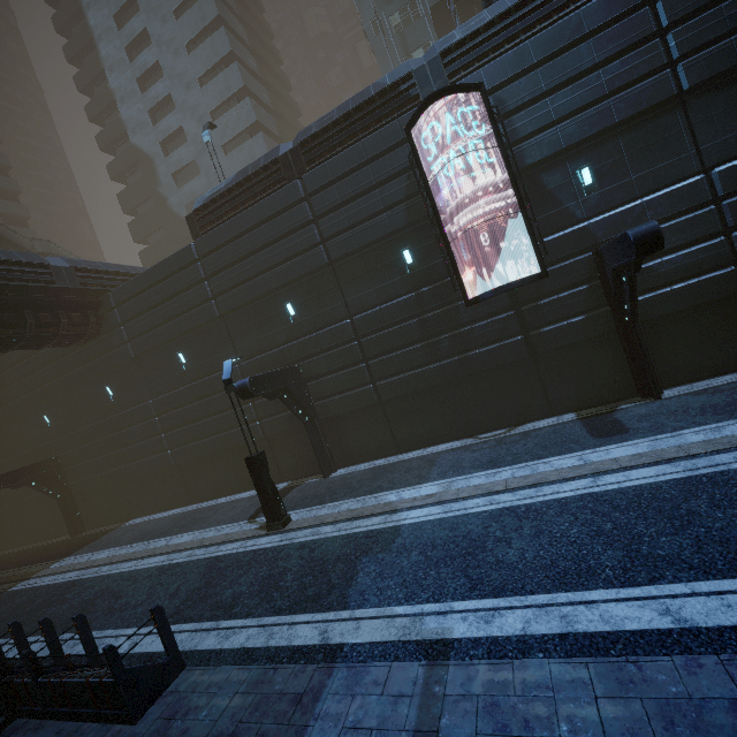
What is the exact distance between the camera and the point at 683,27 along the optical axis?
10.4m

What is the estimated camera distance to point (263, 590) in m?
8.38

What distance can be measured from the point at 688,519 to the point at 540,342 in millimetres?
7630

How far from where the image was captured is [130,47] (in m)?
33.7

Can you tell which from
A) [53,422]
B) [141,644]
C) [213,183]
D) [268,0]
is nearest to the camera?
[141,644]

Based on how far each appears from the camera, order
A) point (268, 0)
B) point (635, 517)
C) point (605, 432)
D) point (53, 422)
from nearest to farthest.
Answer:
point (635, 517)
point (605, 432)
point (53, 422)
point (268, 0)

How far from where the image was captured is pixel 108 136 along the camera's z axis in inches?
1398

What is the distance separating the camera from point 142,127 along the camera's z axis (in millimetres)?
34062

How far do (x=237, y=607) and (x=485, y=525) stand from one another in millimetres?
5652

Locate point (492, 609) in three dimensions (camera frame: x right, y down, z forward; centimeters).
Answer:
(185, 360, 550)

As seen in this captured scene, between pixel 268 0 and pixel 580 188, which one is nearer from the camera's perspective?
pixel 580 188

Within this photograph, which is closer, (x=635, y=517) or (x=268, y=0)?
(x=635, y=517)

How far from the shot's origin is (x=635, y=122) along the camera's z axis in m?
11.2

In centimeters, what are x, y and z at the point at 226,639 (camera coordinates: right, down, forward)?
(-272, 519, 706)

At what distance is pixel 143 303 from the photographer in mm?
18406

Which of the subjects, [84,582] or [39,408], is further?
[39,408]

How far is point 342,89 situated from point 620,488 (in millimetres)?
70805

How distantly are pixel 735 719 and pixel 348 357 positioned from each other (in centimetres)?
1306

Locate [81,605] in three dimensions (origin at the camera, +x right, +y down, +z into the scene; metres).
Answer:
(-8.80, 7.25, 11.29)

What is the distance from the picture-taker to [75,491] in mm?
22328

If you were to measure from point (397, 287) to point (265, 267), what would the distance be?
590 cm

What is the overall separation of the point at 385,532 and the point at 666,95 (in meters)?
14.6

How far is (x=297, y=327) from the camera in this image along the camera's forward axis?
1598 cm
